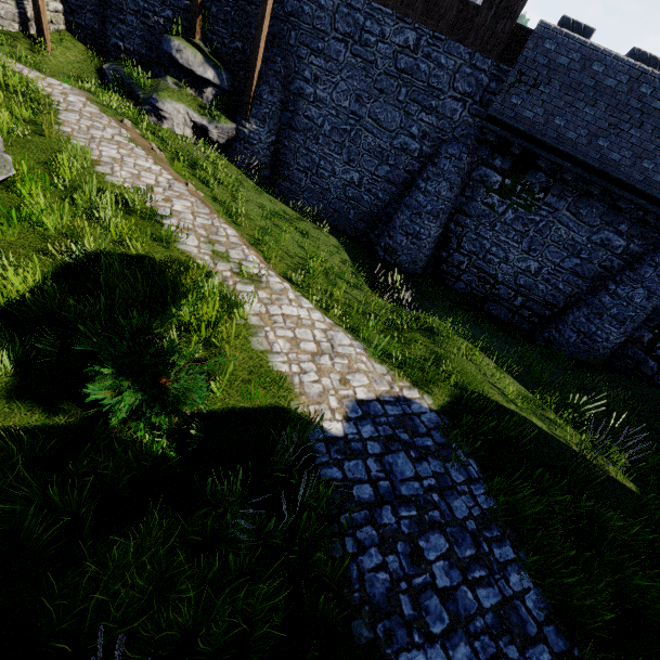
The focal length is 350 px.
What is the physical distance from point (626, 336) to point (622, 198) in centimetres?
501

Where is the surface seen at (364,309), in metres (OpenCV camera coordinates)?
(0.96, -0.58, 9.72)

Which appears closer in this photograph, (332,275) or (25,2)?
(332,275)

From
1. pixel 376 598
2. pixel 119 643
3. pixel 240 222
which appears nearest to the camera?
pixel 119 643

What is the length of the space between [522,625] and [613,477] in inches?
182

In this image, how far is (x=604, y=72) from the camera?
34.5 ft

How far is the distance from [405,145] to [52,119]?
37.9ft

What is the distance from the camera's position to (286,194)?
17280mm

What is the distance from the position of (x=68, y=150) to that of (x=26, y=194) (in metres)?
2.34

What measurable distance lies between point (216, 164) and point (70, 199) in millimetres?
8679

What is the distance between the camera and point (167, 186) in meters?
8.90

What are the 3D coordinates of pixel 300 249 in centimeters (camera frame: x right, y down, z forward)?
(-100, -272, 1177)

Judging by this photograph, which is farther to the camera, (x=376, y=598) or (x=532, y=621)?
(x=532, y=621)

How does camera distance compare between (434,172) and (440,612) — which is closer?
(440,612)

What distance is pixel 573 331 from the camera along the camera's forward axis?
44.1ft

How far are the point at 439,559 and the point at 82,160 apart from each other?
10653 mm

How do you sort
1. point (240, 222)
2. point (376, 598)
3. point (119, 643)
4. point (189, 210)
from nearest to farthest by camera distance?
1. point (119, 643)
2. point (376, 598)
3. point (189, 210)
4. point (240, 222)

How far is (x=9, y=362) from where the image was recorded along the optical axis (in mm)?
4159

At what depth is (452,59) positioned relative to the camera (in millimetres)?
12196

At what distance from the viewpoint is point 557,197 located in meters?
12.9

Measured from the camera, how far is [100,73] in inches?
586

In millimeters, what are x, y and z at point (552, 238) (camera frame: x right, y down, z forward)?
(8623, -3540, 13562)

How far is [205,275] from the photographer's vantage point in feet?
21.2
